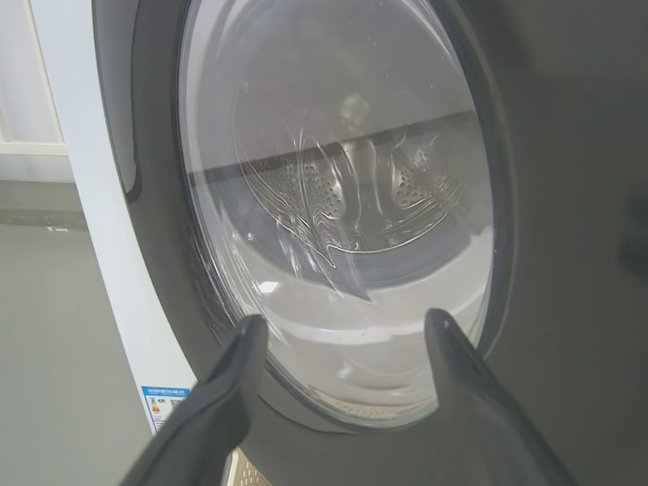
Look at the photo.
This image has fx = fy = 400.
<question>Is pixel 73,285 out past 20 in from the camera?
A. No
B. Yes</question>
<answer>B. Yes</answer>
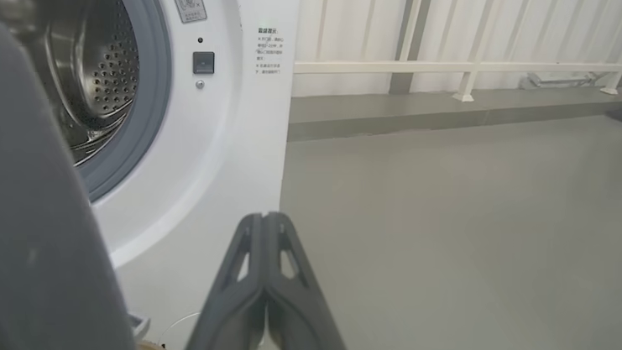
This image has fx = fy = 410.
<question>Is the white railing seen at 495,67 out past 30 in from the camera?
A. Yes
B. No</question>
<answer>A. Yes</answer>
